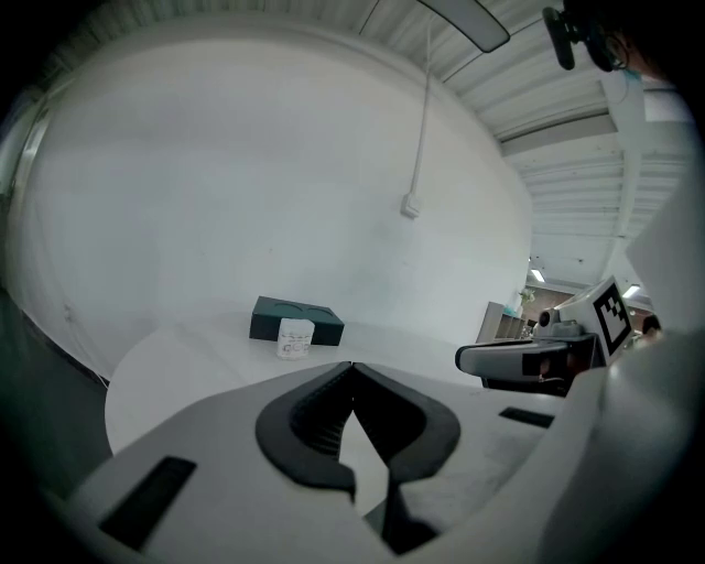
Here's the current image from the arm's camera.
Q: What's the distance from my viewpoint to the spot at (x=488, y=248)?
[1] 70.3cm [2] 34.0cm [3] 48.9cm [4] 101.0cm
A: 4
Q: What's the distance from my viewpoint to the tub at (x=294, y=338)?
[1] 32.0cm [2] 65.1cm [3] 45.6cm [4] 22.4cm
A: 1
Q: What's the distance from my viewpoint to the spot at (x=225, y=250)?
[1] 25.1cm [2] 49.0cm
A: 2
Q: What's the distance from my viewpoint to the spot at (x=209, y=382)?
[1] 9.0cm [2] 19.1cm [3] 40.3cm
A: 2
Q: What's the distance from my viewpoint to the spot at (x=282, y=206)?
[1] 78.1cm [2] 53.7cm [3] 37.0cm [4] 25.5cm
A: 2
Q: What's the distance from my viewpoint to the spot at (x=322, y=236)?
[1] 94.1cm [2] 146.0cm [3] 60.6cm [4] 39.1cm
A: 3
